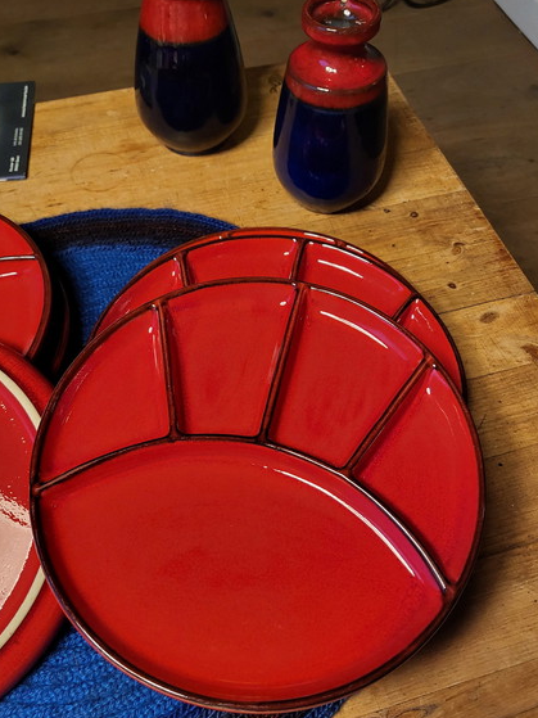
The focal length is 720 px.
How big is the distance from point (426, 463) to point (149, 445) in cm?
21

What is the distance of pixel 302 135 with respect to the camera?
72 centimetres

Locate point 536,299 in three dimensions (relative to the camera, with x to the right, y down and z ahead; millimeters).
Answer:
(277, -61, 756)

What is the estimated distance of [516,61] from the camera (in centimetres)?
178

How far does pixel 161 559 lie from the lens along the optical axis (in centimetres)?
51

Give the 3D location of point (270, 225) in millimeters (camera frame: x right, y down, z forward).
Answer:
(1, -147, 801)

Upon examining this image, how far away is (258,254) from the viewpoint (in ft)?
2.22

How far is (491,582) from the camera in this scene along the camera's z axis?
0.58 metres

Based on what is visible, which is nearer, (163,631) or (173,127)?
(163,631)

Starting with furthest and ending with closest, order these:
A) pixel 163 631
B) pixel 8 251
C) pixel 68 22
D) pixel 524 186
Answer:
pixel 68 22
pixel 524 186
pixel 8 251
pixel 163 631

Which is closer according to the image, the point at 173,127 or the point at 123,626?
the point at 123,626

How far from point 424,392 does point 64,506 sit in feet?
0.92

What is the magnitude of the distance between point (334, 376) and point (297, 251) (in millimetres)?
153

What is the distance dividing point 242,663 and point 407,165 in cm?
61

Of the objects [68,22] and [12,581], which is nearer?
[12,581]

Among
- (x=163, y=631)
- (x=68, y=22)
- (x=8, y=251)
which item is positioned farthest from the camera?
(x=68, y=22)

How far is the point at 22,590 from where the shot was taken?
0.53m

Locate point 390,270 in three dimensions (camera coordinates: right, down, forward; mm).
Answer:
(110, -80, 657)

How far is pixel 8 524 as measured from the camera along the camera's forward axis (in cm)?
56

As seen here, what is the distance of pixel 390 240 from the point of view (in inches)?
31.3

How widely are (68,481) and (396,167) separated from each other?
54cm

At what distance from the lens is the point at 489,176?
1.54 metres

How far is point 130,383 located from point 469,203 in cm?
47
